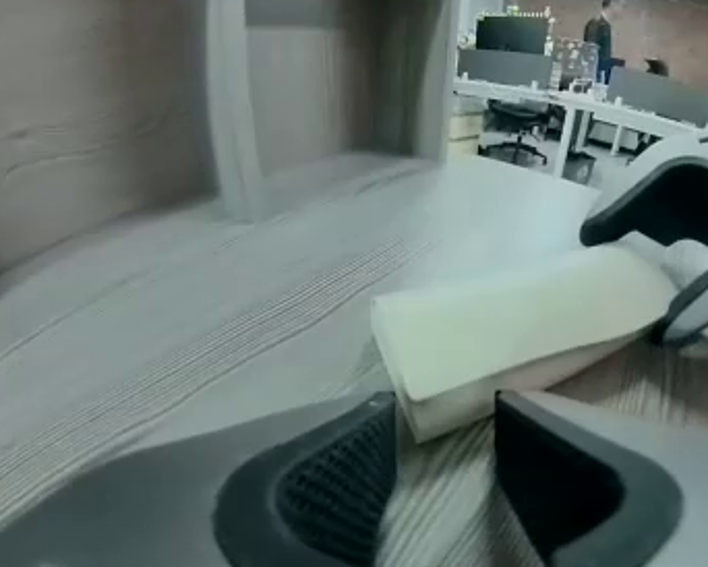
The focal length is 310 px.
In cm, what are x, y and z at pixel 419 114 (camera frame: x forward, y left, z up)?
(37.2, -8.0, 22.7)

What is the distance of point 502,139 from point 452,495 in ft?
11.795

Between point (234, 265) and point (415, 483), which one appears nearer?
point (415, 483)

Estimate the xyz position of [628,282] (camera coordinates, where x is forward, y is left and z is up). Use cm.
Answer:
(12.4, -14.2, -0.4)

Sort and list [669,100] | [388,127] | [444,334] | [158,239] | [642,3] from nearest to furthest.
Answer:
[444,334]
[158,239]
[388,127]
[669,100]
[642,3]

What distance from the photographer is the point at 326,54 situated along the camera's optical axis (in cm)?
33.4

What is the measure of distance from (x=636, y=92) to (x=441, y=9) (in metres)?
1.918

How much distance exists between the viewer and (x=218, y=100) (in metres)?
0.209

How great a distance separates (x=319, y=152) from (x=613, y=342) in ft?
1.288

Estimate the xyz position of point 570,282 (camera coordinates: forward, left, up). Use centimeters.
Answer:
(12.9, -10.5, -0.2)

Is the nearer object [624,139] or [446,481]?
[446,481]

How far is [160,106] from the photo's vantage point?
0.265 meters

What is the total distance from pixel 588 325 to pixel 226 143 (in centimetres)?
26.8

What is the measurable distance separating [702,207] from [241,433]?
0.831 ft

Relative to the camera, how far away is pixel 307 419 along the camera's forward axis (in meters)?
0.093

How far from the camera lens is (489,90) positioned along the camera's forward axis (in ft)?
6.262

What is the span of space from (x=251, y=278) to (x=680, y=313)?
24.5 cm

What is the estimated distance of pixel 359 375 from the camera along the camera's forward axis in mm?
143

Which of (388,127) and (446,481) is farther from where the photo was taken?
(388,127)

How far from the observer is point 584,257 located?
13.6cm

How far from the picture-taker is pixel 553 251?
7.95 inches

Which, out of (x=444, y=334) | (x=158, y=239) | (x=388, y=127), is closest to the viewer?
(x=444, y=334)

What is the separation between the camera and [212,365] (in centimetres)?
15.5
